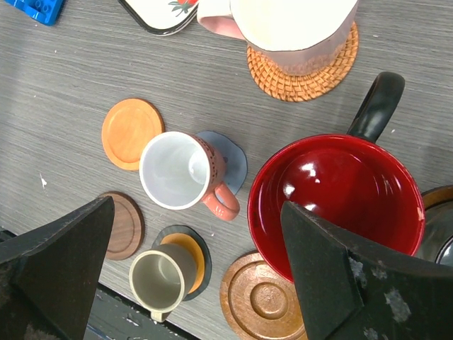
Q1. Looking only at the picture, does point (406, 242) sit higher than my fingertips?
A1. No.

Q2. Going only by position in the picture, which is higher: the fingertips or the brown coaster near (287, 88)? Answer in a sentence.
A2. The brown coaster near (287, 88) is higher in the picture.

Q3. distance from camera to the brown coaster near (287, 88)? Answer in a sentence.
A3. The depth of the brown coaster near (287, 88) is 312 mm.

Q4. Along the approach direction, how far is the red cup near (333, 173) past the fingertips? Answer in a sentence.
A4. Depth-wise, along the approach, the red cup near (333, 173) lies in front of the fingers by 95 mm.

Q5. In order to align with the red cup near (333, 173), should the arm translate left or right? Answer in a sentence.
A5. The side of the gripper that the red cup near (333, 173) is on is the right.

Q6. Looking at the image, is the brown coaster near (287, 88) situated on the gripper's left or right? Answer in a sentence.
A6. In the photo, the brown coaster near (287, 88) is found to the right of the gripper.

